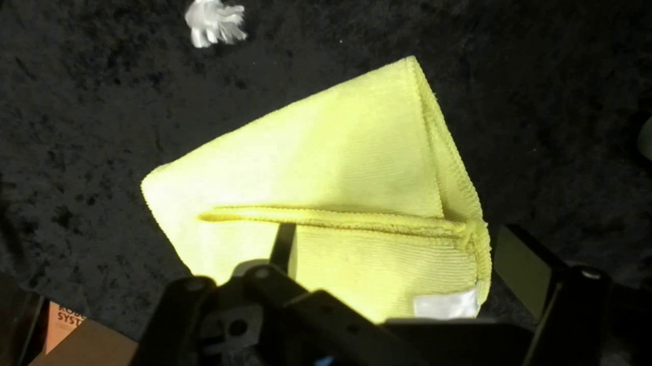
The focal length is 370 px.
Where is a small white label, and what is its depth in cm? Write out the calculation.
Pixel: (445, 305)
Opposite edges: (413, 310), (477, 302)
Size in the image = sqrt((477 - 413)^2 + (310 - 302)^2) = 64 px
Actual size: about 3.5 cm
Distance from the camera = focal length * actual size / size in the image = 370 * 3.5 / 64 = 20.2 cm
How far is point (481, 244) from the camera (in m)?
0.20
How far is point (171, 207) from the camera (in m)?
0.22
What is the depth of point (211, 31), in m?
0.19
